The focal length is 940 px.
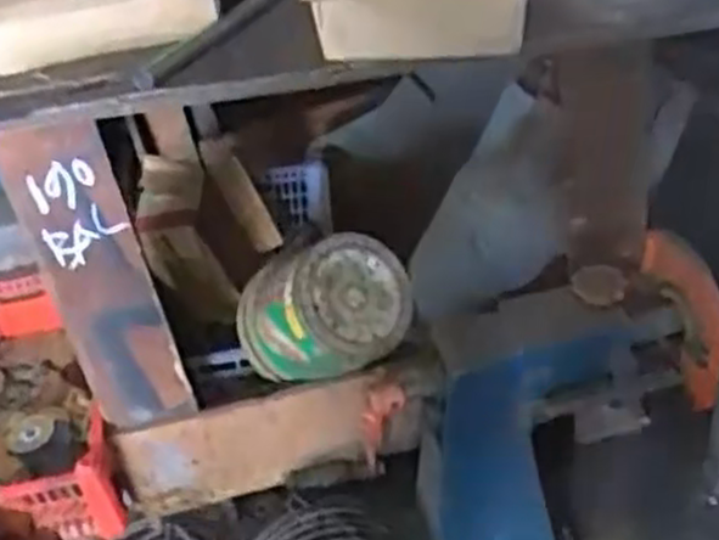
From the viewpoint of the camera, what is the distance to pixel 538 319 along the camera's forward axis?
1162mm

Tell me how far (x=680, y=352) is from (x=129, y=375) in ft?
2.324

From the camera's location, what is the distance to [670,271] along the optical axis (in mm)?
1226

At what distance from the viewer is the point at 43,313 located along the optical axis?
1547mm

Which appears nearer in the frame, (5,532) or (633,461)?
(5,532)

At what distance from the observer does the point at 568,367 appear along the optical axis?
114.3 centimetres

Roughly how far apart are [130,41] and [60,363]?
2.118 feet

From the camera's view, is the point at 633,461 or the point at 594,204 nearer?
the point at 594,204

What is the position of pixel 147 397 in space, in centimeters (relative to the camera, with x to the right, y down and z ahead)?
(-28.3, 16.9, 128.9)

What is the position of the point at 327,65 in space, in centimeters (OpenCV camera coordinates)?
(-3.3, -21.4, 97.9)

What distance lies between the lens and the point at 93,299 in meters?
1.177

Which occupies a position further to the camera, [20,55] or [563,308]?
[563,308]

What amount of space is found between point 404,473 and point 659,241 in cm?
50.0

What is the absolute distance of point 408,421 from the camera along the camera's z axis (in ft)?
4.483

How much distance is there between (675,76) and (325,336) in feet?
2.000

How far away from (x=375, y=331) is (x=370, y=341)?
0.111 ft

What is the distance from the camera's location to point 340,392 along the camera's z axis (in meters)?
1.329

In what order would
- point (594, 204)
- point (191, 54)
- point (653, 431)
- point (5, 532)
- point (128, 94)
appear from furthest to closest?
point (653, 431)
point (594, 204)
point (191, 54)
point (128, 94)
point (5, 532)

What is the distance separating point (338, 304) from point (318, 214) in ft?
1.596

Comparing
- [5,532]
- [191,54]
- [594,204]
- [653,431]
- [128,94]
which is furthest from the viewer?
[653,431]

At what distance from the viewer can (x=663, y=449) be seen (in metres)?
1.556

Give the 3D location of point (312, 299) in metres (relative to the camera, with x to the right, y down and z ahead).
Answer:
(-0.062, 0.039, 1.247)

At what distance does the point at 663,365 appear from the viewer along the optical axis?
1.174 meters
